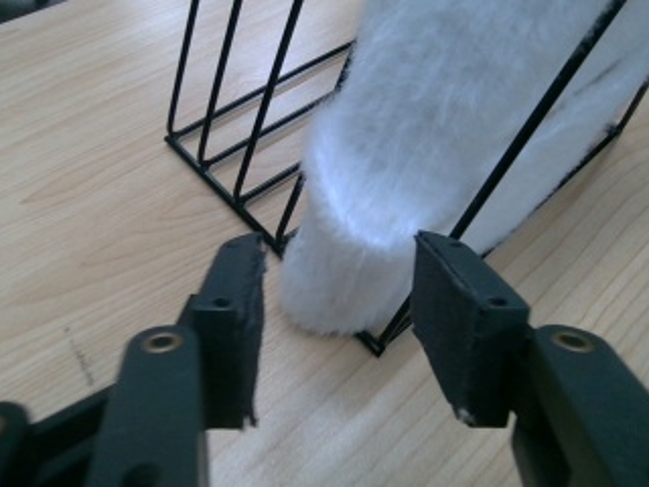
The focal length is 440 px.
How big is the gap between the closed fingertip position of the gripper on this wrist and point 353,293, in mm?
37

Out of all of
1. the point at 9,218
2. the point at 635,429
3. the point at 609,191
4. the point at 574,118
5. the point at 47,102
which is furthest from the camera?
the point at 47,102

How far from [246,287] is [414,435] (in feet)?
0.348

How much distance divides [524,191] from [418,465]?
0.355 ft

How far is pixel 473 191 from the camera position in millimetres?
135

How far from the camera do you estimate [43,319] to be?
0.575 feet

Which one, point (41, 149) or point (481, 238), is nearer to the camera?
point (481, 238)

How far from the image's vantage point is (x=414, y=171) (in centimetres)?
13.0

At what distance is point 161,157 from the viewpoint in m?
0.231

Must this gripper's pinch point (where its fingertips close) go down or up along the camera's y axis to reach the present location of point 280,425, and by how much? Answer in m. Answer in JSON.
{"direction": "down", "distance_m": 0.058}

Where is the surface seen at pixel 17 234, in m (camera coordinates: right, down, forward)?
(-0.147, -0.004, 0.199)

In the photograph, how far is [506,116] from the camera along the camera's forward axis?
124 millimetres

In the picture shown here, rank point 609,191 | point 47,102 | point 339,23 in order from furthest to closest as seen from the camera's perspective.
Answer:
1. point 339,23
2. point 47,102
3. point 609,191

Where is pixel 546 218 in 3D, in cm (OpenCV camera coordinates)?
(10.5, -1.2, 21.5)

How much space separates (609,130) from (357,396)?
20.3 cm

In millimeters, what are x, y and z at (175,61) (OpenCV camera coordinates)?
(-98, -119, 281)

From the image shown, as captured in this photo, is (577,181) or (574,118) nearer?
(574,118)

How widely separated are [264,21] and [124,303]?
0.229 metres

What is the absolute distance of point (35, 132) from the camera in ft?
0.785

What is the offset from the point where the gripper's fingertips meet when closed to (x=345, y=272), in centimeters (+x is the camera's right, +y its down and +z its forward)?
(0.5, 0.2, 2.7)

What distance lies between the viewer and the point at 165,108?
25.4 cm

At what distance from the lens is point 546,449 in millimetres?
67

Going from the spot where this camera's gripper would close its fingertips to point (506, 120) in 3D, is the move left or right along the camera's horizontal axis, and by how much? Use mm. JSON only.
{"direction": "right", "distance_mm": 48}

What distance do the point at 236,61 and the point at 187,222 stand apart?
13.2 centimetres

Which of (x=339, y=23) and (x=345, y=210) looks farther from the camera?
(x=339, y=23)

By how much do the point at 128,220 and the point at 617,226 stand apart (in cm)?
23.1

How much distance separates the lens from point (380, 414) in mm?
161
